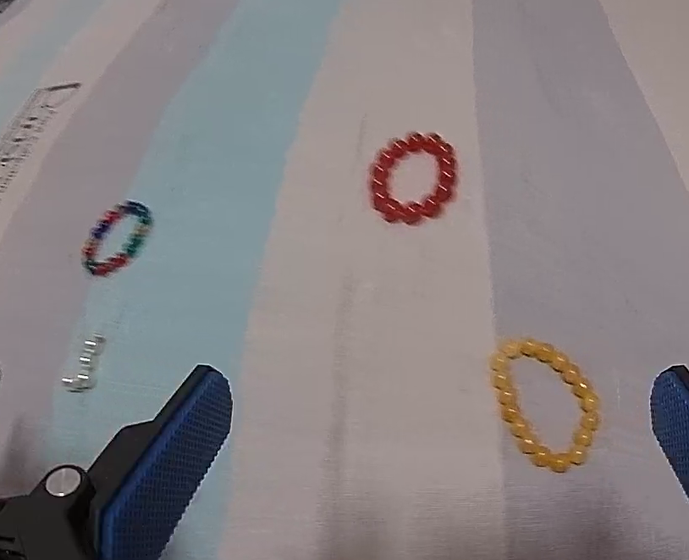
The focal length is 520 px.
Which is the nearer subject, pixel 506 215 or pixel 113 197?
pixel 506 215

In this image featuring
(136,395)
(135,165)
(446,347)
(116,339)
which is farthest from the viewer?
(135,165)

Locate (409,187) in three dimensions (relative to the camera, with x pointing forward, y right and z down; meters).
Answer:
(0.354, 0.044, -0.064)

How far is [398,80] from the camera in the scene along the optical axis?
428mm

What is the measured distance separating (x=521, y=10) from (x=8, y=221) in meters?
0.56

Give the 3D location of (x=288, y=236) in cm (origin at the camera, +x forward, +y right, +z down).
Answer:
(35.3, -3.9, -2.9)

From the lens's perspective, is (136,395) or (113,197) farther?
(113,197)

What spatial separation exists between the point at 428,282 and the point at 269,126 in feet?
0.69

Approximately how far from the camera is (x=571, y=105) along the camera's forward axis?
1.208 feet

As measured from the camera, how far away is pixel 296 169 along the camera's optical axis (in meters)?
0.39

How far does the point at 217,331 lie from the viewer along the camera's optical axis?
323 mm

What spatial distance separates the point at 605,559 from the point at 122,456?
0.23m

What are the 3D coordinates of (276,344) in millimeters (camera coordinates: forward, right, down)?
(309, -41, 38)

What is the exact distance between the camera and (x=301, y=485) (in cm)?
26.1

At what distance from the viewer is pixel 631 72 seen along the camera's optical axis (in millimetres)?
376

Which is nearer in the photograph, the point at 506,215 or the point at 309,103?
the point at 506,215

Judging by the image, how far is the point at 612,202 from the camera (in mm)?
309

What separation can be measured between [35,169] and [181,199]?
0.744ft

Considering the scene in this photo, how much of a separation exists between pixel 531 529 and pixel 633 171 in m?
0.25

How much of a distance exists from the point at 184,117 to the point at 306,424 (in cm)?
32.1

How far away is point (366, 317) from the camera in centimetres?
30.6

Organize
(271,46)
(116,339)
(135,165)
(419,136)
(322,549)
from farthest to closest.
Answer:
1. (271,46)
2. (135,165)
3. (419,136)
4. (116,339)
5. (322,549)

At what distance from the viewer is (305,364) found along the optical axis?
0.976 feet
